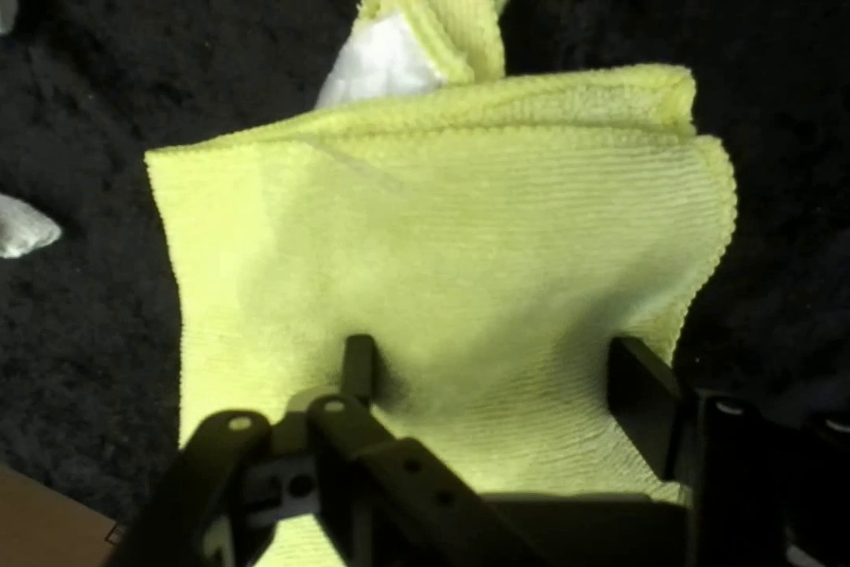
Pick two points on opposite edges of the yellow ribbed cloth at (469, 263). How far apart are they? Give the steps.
Actual span ≈ 14.0 cm
Endpoints: (163, 221), (694, 295)
Span in the image = √((694 - 163)² + (295 - 221)²) = 536 px
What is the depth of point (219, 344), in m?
0.163
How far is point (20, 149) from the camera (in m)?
0.175
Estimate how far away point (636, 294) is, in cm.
14.7
